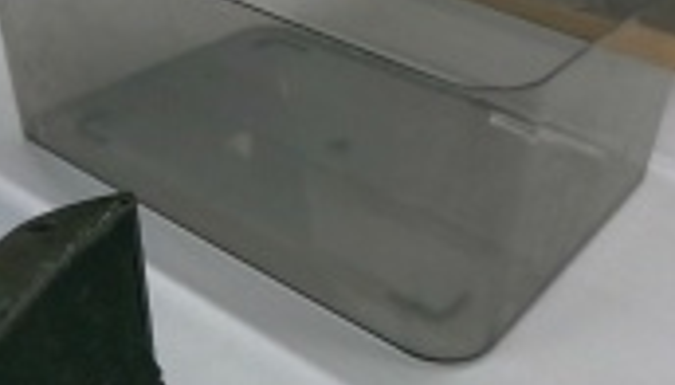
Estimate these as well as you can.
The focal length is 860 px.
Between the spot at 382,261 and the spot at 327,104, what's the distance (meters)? Somewhere around 0.05 m.
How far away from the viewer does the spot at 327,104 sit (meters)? 0.24 m.
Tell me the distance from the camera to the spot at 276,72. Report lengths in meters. Somewhere near 0.25 m.
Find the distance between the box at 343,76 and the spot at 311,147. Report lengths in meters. I'd say 0.03 m.
